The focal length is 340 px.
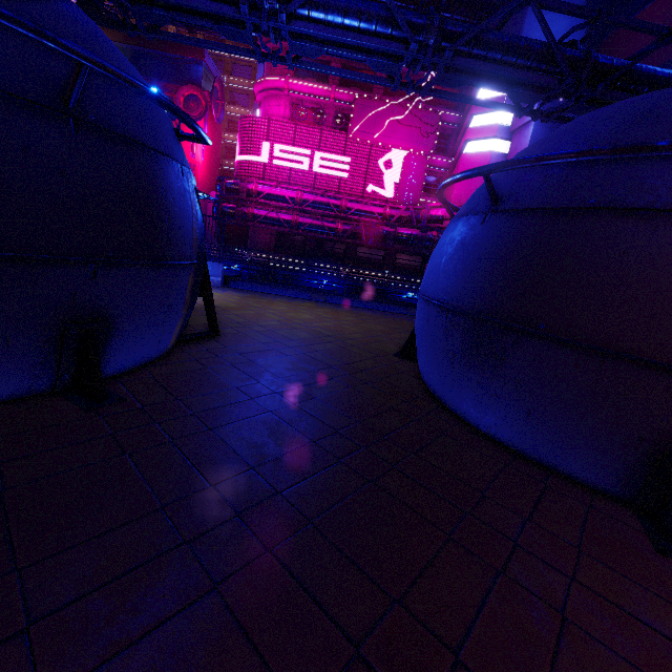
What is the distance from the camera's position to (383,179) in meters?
38.5

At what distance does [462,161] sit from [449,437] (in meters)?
39.6

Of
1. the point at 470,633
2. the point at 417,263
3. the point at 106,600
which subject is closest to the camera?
the point at 106,600

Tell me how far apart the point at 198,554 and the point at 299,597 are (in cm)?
80

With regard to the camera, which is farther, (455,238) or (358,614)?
(455,238)

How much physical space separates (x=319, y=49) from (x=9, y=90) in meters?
10.8

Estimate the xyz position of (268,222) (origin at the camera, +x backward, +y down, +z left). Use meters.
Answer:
(-37.91, -12.85, 7.64)

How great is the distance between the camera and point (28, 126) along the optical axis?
3.33m

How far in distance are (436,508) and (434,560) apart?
63 cm

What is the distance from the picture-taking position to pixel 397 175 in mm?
38500

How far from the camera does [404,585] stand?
97.7 inches

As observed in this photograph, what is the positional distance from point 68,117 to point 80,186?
0.72 meters

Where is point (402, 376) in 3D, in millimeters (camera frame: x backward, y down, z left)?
(-7004, 843, -1390)

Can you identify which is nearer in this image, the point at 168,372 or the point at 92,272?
the point at 92,272

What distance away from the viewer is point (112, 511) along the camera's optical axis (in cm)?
269

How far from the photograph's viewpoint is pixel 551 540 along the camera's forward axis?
3.17 metres

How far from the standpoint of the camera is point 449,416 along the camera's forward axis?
5.48 meters

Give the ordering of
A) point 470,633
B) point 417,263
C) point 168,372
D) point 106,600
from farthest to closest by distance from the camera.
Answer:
point 417,263, point 168,372, point 470,633, point 106,600

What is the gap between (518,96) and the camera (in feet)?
38.3

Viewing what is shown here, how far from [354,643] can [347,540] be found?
753mm

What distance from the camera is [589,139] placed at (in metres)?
4.39

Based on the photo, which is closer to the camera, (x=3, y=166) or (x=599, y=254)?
(x=3, y=166)

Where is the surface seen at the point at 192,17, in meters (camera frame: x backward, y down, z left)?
(-10.59, -10.04, 4.52)
